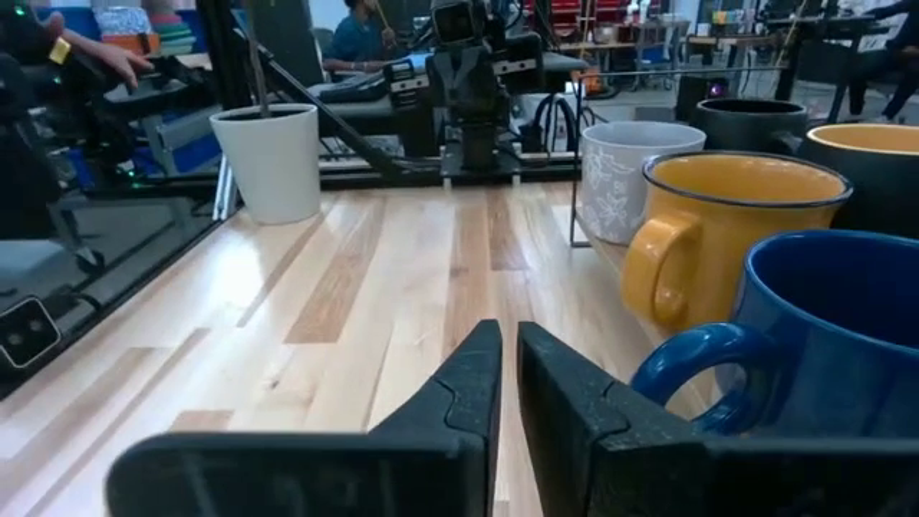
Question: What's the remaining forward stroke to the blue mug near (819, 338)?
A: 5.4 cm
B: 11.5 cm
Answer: A

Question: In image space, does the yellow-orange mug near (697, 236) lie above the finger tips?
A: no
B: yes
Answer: B

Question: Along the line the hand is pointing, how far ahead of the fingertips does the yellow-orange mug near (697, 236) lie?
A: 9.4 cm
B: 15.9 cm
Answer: B

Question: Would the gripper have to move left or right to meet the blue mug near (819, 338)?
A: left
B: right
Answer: B

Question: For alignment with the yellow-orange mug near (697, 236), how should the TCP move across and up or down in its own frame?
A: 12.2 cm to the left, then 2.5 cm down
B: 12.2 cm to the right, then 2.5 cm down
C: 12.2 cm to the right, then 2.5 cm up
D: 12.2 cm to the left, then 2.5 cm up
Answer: B

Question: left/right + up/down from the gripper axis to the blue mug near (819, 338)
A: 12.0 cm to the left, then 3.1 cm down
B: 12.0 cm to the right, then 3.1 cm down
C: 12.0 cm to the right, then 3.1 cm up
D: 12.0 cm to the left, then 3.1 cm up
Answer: B

